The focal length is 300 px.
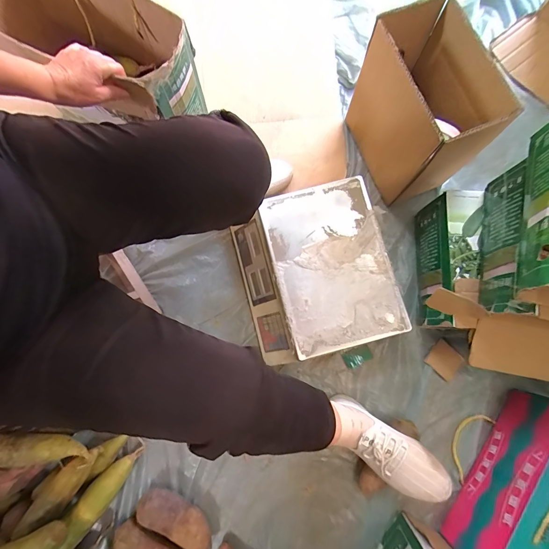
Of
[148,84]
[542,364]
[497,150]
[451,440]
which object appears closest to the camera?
[148,84]

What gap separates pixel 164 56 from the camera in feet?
2.072

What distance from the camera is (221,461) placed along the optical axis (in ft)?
2.193

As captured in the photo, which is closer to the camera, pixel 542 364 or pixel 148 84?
pixel 148 84

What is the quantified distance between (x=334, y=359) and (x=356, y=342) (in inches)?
4.62

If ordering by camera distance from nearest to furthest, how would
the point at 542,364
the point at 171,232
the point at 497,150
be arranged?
the point at 171,232, the point at 542,364, the point at 497,150

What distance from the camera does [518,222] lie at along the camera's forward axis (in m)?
0.488

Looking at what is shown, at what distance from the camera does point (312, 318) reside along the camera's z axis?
58.9 centimetres

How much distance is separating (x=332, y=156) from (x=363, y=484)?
28.55 inches

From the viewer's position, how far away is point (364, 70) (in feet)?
2.212

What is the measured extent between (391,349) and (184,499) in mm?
538

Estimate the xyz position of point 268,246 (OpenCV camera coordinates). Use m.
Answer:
(-0.012, -0.056, 0.617)

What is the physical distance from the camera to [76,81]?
458 mm

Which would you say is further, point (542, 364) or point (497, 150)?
point (497, 150)

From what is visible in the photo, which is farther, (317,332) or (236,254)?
(236,254)

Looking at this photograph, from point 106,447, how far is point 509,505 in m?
0.760

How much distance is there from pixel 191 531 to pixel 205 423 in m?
0.434

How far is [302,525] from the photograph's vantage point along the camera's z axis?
0.631 metres

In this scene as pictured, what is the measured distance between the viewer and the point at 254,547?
0.618m

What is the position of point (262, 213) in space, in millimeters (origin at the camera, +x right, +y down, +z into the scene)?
(-25, -126, 633)

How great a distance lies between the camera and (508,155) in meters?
0.714

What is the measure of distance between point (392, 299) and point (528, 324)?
0.243 m

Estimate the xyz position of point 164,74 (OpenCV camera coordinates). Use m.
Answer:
(-0.185, -0.337, 0.512)
